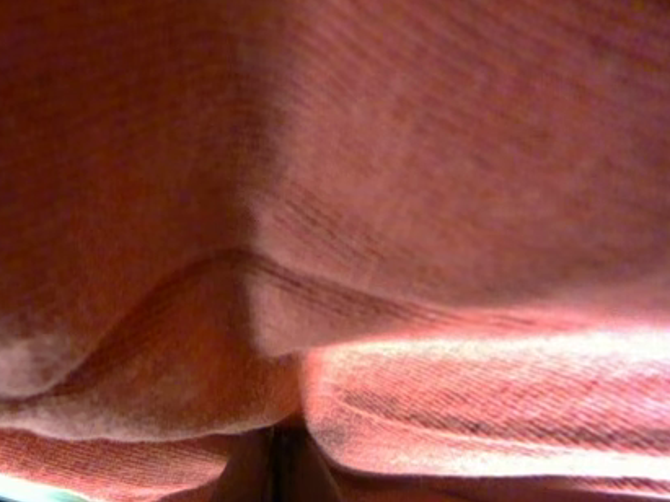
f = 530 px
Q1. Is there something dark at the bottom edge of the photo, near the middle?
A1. Yes, there is.

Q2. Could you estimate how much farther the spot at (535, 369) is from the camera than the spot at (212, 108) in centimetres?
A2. 2.2

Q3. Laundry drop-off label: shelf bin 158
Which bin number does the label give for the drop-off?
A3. Bin 158

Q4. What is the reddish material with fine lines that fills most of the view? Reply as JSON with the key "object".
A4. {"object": "fabric"}

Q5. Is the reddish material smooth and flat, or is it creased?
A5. Creased

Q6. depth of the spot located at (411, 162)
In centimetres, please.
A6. 5.7

